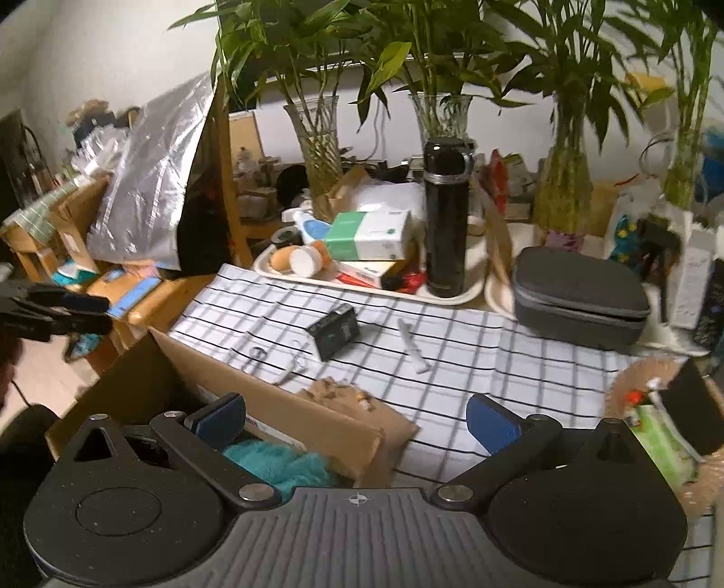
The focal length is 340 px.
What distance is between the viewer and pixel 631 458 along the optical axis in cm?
5.9

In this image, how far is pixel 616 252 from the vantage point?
46.1 cm

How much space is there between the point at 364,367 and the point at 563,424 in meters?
0.261

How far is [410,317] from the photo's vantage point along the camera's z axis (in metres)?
0.502

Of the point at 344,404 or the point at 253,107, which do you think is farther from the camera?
the point at 253,107

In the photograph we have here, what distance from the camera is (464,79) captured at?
1.294ft

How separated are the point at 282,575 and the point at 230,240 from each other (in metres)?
0.930

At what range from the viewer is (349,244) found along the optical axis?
21.42 inches

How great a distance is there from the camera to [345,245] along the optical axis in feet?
1.794

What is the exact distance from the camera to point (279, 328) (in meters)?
0.520

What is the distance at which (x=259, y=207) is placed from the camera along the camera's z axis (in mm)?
1041

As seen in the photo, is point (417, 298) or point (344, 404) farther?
point (417, 298)

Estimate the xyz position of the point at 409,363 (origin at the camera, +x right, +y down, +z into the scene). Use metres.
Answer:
(0.065, 0.064, 0.435)

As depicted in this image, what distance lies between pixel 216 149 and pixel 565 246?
2.703ft

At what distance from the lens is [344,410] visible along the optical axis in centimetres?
37.9

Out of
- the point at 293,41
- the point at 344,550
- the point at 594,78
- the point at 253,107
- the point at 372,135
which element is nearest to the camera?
the point at 344,550

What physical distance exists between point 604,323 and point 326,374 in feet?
1.218

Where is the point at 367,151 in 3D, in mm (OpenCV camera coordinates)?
(28, -585, 1120)

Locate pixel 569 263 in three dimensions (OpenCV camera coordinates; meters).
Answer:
(0.309, -0.076, 0.426)

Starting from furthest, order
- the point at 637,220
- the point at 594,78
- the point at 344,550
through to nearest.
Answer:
the point at 637,220 → the point at 594,78 → the point at 344,550

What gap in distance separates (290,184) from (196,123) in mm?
397

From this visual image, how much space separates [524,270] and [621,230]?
0.226 meters

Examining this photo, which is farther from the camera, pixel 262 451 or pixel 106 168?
pixel 106 168
